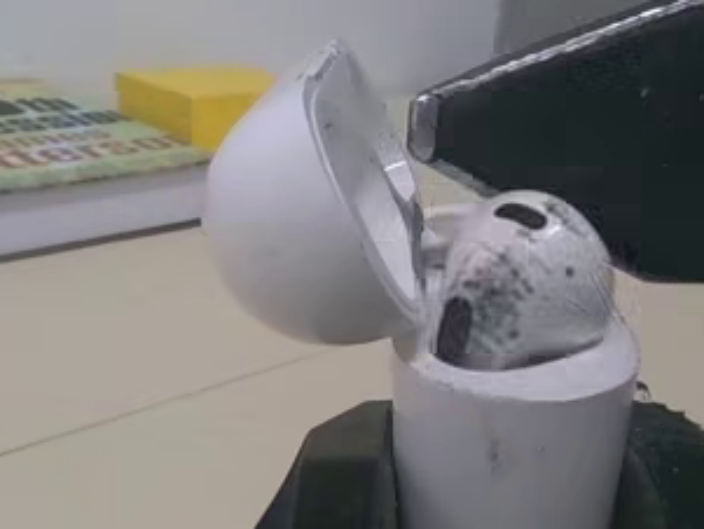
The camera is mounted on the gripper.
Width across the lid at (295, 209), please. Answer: 19 mm
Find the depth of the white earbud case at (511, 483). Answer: 72 mm
